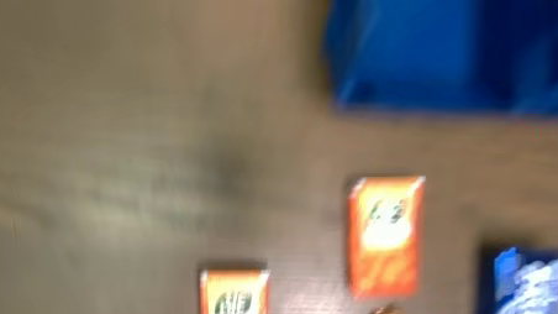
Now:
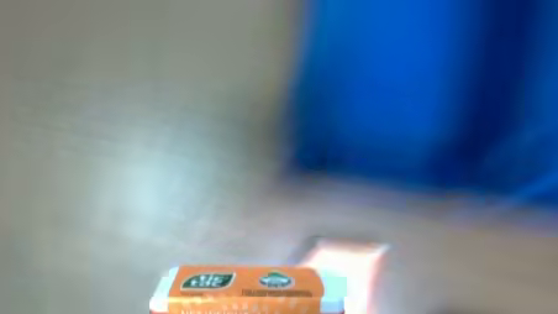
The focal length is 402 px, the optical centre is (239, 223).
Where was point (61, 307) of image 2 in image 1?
[109, 271]
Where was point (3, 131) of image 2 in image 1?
[30, 91]
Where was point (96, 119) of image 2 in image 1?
[129, 68]
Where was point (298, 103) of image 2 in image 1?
[334, 32]
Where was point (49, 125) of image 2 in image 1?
[80, 80]
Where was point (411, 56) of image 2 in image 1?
out of view
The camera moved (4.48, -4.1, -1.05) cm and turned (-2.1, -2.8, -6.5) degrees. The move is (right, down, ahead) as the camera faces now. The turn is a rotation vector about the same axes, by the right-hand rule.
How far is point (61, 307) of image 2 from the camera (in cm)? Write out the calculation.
In image 1: (109, 271)
Lens distortion: small
Corrected for the turn = (109, 271) rotated by (2.1, 2.8, 6.5) degrees = (127, 242)
Parallax in x = 127 - 61 = 66 px
Pixels from centre = 127 - 239 = -112 px
Depth = (focal length * move right - pixels from centre * move ahead) / parallax = (402 * 4.48 - (-112) * (-1.05)) / 66 = (1800.96 - 117.6) / 66 = 1683.36 / 66 = 25.5 cm
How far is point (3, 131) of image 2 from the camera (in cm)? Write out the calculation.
In image 1: (30, 91)
Lens distortion: small
Corrected for the turn = (30, 91) rotated by (2.1, 2.8, 6.5) degrees = (68, 56)
Parallax in y = 56 - 131 = -75 px
Pixels from centre = 56 - 223 = -167 px
Depth = (focal length * move down - pixels from centre * move ahead) / parallax = (402 * (-4.1) - (-167) * (-1.05)) / (-75) = (-1648.2 - 175.35) / (-75) = -1823.55 / (-75) = 24.3 cm
